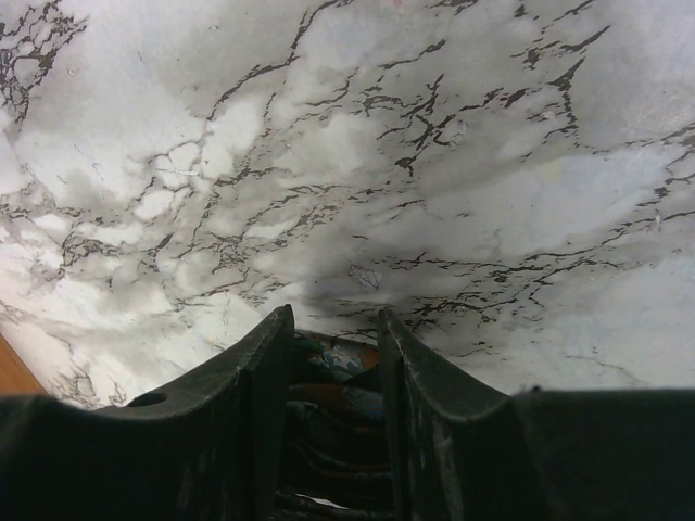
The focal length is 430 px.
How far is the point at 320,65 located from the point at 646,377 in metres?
0.131

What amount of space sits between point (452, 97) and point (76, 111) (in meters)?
0.129

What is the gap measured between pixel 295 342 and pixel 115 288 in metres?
0.096

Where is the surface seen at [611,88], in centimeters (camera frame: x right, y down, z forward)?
(5.6, -3.8, 9.1)

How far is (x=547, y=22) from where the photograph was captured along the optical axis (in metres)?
0.088

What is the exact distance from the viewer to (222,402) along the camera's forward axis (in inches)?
2.91

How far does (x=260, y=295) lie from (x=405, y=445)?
10.1 cm

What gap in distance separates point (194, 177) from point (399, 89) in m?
0.077

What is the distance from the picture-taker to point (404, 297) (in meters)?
0.143

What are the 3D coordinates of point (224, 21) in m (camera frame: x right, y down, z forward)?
(-0.034, -0.064, 0.112)

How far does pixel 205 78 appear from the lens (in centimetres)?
12.3

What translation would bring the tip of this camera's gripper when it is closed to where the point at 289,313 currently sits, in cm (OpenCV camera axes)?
(-1.6, -0.2, 0.2)

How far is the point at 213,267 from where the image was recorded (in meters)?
0.168

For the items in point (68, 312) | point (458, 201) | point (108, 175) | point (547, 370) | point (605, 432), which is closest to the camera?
point (605, 432)

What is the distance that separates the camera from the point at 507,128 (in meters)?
0.103

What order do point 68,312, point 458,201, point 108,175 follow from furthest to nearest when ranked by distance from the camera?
point 68,312 → point 108,175 → point 458,201

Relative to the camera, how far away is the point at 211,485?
6.7 centimetres

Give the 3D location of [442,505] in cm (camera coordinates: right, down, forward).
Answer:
(1.3, 3.5, 6.1)

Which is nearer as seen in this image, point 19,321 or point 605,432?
point 605,432

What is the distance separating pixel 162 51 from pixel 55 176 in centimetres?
8.4

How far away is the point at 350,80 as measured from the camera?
0.109 meters

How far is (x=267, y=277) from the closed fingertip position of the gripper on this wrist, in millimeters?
31

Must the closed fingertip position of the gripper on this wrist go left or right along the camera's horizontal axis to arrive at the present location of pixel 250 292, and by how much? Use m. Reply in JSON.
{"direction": "left", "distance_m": 0.034}

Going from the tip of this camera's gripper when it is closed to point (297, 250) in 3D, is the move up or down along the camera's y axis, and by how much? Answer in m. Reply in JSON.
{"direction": "up", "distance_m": 0.024}

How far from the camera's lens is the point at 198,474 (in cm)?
6.1

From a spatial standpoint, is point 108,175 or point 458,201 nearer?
point 458,201
